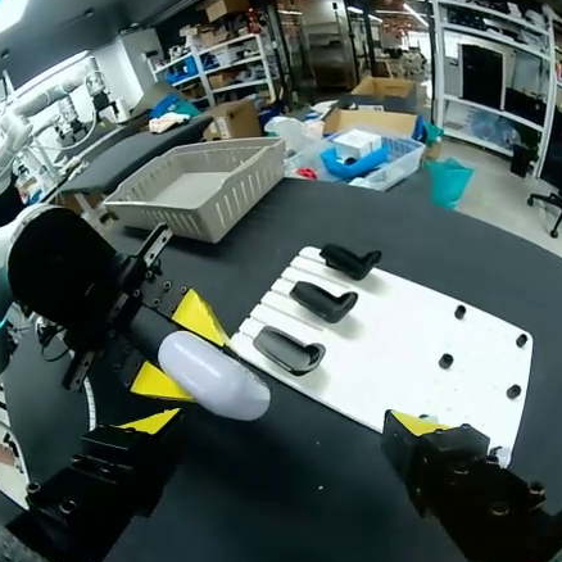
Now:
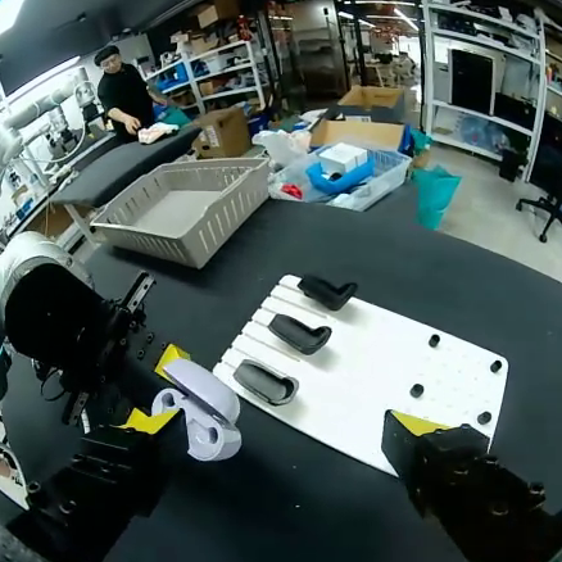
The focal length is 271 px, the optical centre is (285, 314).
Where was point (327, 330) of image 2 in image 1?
[353, 295]
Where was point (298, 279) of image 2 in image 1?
[318, 249]
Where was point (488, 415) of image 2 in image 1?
[517, 388]
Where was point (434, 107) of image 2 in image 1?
[445, 101]
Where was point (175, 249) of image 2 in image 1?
[190, 223]
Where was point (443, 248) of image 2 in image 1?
[462, 226]
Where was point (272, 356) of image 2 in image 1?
[293, 325]
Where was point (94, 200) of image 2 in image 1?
[105, 186]
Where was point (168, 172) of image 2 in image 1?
[182, 154]
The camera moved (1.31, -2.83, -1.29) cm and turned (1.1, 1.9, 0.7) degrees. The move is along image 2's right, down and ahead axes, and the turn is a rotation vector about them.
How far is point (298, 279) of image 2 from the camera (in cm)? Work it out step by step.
Same point in image 1: (318, 249)
Lens distortion: small
Corrected for the turn = (318, 249) rotated by (-1.1, -1.9, -0.7) degrees = (308, 254)
Disparity in y = 254 - 279 = -25 px
Pixels from centre = 254 - 314 = -60 px
Depth = (focal length * move down - pixels from centre * move ahead) / disparity = (271 * (-2.83) - (-60) * (-1.29)) / (-25) = (-766.93 - 77.4) / (-25) = -844.33 / (-25) = 33.8 cm
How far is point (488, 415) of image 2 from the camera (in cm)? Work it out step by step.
Same point in image 1: (517, 388)
Lens distortion: too large to triangulate
Estimated depth ~ 19.1 cm
